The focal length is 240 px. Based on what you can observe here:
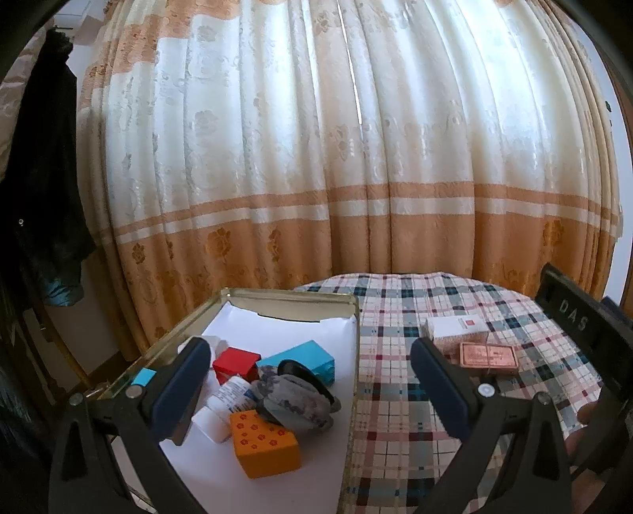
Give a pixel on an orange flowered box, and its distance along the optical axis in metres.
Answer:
(263, 443), 0.119 metres

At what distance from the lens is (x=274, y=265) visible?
565 millimetres

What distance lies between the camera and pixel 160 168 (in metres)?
0.58

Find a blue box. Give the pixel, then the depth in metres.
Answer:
(305, 356), 0.214 metres

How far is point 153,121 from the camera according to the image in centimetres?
52.4

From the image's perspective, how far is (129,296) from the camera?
0.83 m

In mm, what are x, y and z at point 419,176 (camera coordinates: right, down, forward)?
(221, -191, 425)

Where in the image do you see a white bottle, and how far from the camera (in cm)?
(228, 399), 15.7 cm

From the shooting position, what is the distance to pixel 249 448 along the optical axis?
0.374 ft

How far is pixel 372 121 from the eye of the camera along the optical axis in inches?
16.26

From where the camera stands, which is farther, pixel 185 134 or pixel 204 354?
pixel 185 134

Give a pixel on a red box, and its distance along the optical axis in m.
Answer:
[235,362], 0.208 m

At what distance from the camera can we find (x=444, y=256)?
45.0 cm

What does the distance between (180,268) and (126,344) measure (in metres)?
0.74

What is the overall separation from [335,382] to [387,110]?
48.1cm

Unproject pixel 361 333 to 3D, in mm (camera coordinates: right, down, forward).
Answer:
(68, 82, 306)

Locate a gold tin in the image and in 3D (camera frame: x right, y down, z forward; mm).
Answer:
(293, 295), at (-22, 34, 326)

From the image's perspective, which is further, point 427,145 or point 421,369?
point 427,145

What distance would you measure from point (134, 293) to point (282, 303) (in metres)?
0.80

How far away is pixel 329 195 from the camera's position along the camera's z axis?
20.15 inches

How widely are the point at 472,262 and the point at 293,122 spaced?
0.50 meters

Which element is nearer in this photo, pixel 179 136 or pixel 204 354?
pixel 204 354
